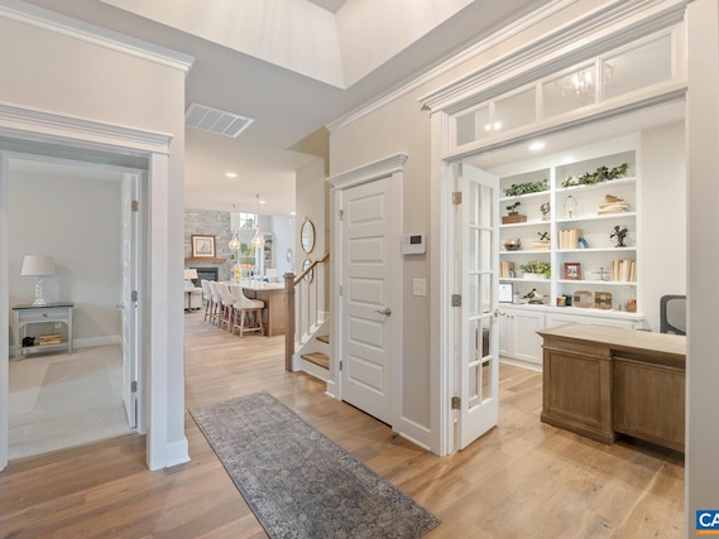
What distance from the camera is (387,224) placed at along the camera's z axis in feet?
9.28

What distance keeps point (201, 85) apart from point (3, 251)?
1788 millimetres

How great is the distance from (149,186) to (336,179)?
5.30ft

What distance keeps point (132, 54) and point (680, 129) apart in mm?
4836

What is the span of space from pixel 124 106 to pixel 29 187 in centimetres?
471

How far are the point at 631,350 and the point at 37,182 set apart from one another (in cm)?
765

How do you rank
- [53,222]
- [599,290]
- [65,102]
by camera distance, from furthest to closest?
[53,222]
[599,290]
[65,102]

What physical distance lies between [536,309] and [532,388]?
1.09m

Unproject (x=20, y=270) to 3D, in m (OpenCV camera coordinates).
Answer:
(-5.14, 0.02, 5.04)

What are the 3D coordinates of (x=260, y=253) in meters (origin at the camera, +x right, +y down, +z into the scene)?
(-3.72, -0.61, 12.72)

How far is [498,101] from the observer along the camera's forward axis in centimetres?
211

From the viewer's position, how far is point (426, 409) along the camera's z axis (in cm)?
251

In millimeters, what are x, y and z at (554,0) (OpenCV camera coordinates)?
(1013, -1405, 1806)

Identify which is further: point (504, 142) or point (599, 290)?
point (599, 290)

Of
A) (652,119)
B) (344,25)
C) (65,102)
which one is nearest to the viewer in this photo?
(65,102)

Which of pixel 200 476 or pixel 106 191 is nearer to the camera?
pixel 200 476

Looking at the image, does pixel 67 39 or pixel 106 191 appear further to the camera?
pixel 106 191

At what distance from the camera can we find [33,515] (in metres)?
1.77

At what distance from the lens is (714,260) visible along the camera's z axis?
1351 millimetres

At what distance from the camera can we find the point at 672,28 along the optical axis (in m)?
1.49

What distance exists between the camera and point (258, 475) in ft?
7.03

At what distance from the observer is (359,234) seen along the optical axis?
10.2ft

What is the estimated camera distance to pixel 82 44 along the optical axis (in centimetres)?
195
